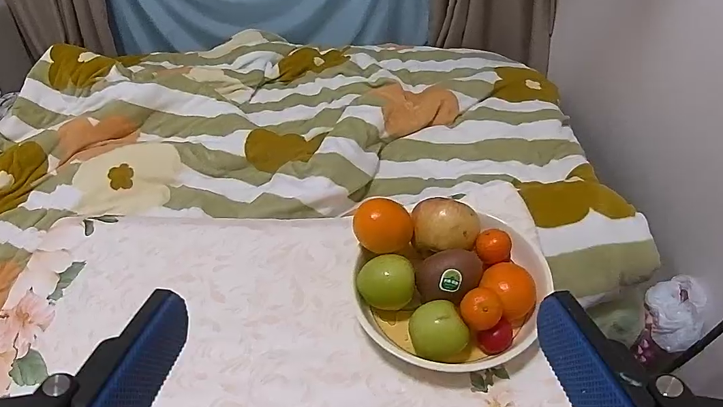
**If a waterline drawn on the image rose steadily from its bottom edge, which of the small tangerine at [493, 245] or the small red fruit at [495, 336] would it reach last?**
The small tangerine

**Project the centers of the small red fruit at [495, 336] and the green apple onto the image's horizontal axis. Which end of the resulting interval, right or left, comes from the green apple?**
Left

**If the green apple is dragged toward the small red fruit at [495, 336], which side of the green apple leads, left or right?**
Right

